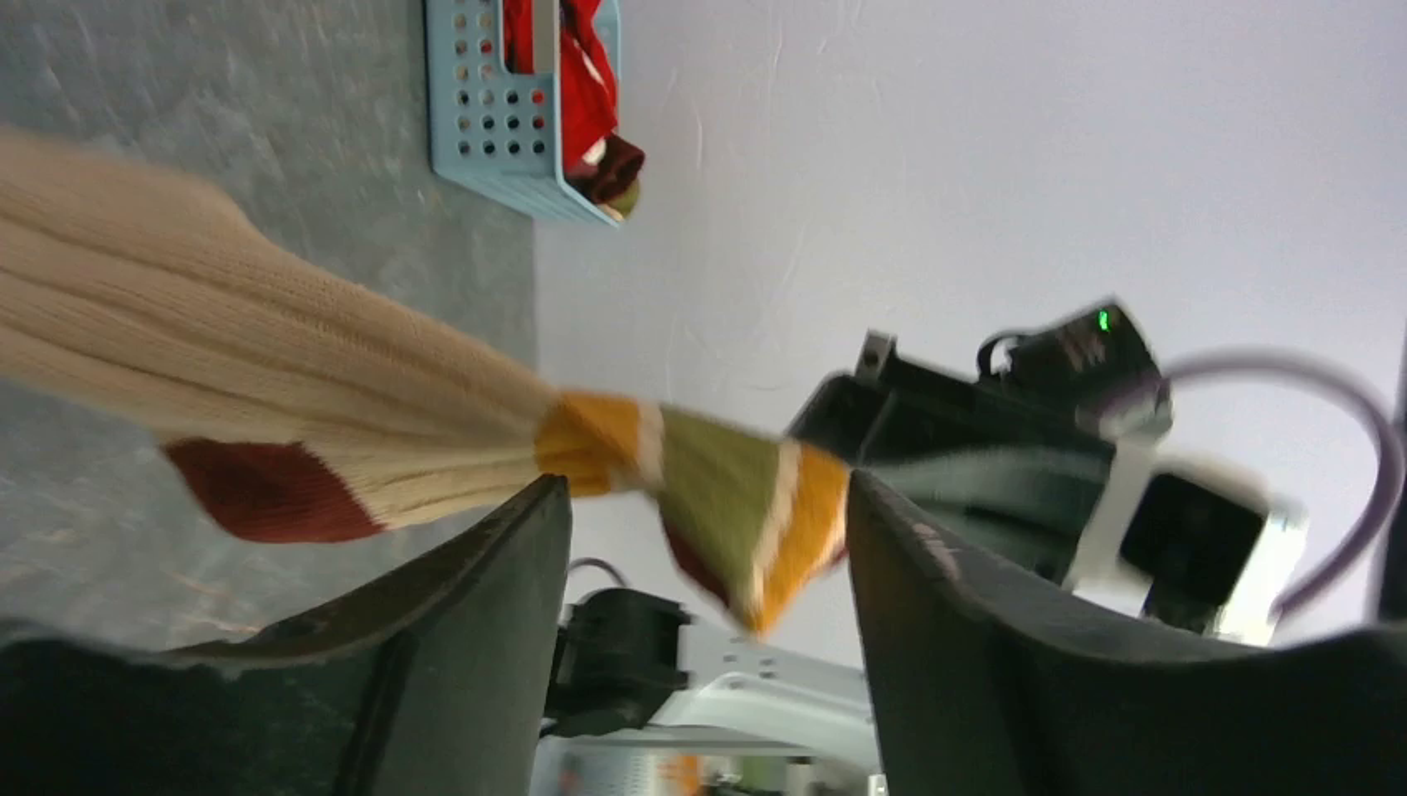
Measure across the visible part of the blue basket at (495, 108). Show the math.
Physical size ≈ 8.7 cm
Opposite edges: (431, 150), (560, 96)
Size in pixels = √((560 − 431)² + (150 − 96)²) = 140 px
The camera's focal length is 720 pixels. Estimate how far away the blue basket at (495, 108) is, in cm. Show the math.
Distance from the camera = focal length × physical size / size in pixels = 720 × 8.7 / 140 = 44.7 cm
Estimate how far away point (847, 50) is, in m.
0.722
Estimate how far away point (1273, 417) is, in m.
0.781
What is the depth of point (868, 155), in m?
0.737
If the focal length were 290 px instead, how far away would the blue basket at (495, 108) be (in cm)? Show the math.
Distance from the camera = focal length × physical size / size in pixels = 290 × 8.7 / 140 = 18.0 cm
